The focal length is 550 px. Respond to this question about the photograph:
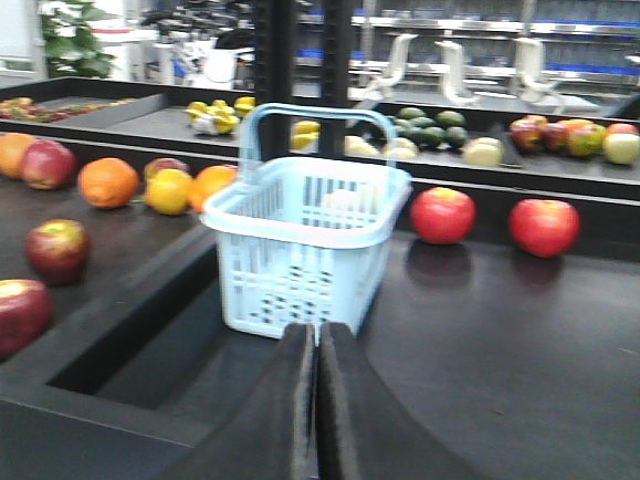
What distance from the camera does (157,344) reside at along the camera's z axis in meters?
0.589

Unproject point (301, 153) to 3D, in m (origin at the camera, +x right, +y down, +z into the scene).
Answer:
(-0.040, -0.183, 1.153)

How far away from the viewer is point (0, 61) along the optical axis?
1.992 m

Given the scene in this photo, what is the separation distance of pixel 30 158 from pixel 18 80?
3.803ft

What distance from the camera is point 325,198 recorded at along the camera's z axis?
795mm

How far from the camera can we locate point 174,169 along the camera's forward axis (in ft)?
3.178

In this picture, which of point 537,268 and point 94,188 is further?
point 94,188

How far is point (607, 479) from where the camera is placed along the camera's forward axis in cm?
45.6

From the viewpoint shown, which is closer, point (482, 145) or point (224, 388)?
point (224, 388)

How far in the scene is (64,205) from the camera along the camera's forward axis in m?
1.009

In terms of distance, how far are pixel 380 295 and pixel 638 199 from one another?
0.588 meters

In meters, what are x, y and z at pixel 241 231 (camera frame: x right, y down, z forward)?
(-0.079, -0.008, 0.545)

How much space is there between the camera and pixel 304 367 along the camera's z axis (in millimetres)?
95

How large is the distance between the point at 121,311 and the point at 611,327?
22.45 inches

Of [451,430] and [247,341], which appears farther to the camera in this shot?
[247,341]

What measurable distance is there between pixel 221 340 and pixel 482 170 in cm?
66.0

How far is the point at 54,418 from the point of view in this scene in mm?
401

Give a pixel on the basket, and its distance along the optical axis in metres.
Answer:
[297,278], 0.571 metres
